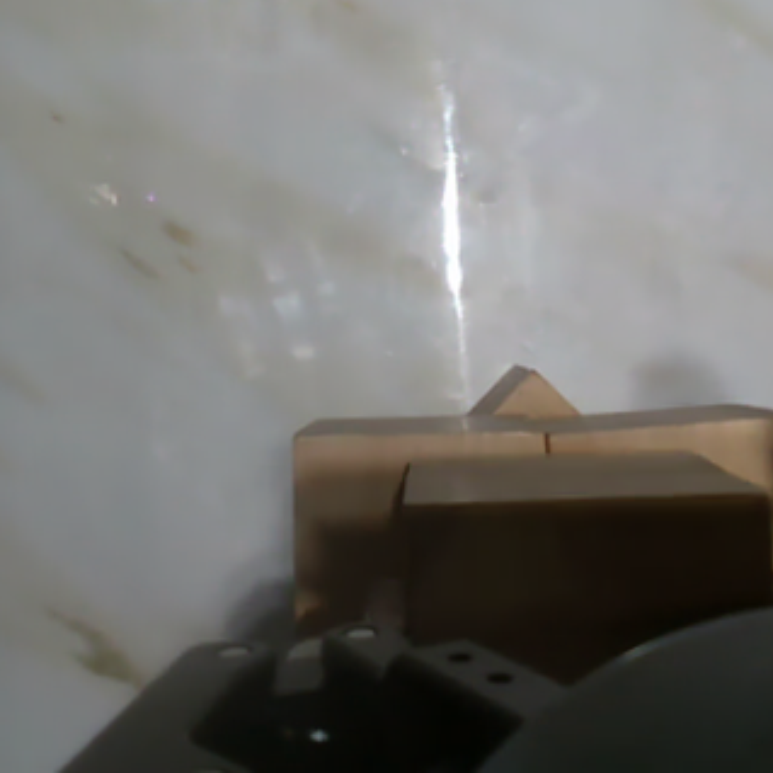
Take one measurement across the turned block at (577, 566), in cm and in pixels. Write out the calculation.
Real size ≈ 6.1 cm
Opposite edges: (407, 573), (768, 560)
Size in the image = √((768 − 407)² + (573 − 560)²) = 361 px
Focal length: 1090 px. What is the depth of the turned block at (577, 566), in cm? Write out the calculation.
Distance = focal length × real size ÷ size in the image = 1090 × 6.1 ÷ 361 = 18.4 cm
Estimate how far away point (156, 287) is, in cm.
36.8
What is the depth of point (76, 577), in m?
0.367
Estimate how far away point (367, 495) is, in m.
0.250
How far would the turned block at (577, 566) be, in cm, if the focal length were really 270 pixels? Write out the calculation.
Distance = focal length × real size ÷ size in the image = 270 × 6.1 ÷ 361 = 4.6 cm
